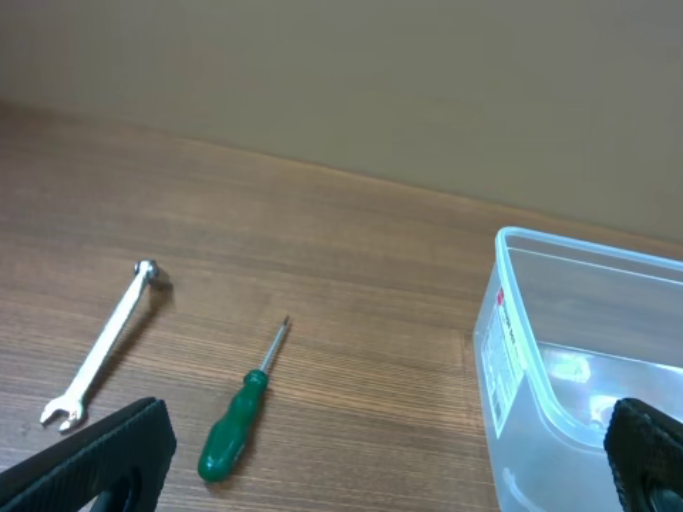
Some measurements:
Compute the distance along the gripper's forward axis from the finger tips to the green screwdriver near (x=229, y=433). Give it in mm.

112 millimeters

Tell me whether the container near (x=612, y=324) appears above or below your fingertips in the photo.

above

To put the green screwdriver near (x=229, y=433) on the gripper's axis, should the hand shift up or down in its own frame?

down

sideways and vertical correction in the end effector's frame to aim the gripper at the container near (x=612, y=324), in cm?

right 18.0 centimeters, then down 14.4 centimeters

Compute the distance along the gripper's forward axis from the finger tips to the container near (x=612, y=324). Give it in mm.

245 millimeters

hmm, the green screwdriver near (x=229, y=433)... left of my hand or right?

left

